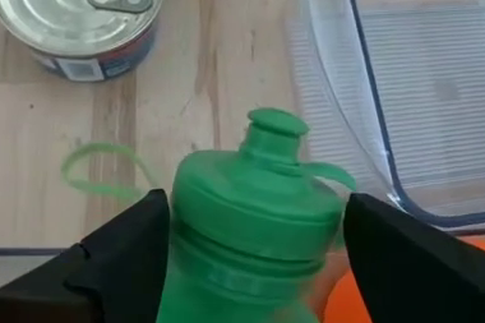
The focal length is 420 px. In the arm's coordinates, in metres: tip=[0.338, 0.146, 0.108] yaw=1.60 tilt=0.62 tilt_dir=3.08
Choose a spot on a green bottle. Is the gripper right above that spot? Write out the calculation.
Green bottle: at (254, 249)
Going straight down, the gripper lands at: (255, 208)
Error right in the image ≈ -0.002 m
Error up in the image ≈ -0.011 m
Image right, in the arm's axes = (cos(yaw), sin(yaw)) = (cos(1.60), sin(1.60)) = (-0.029, 1.000)
Image up, in the arm's axes = (-sin(yaw), cos(yaw)) = (-1.000, -0.029)
Move = error right × image right + error up × image up = -0.002 × (-0.029, 1.000) + (-0.011) × (-1.000, -0.029) = (0.011, -0.002) m
New position = tip + move = (0.338, 0.146) + (0.011, -0.002) = (0.349, 0.144) m
Distance to move = √(0.011² + (-0.002)²) = 0.011 m
Lined up (within 0.02 m)? 0.011 < 0.02, so yes
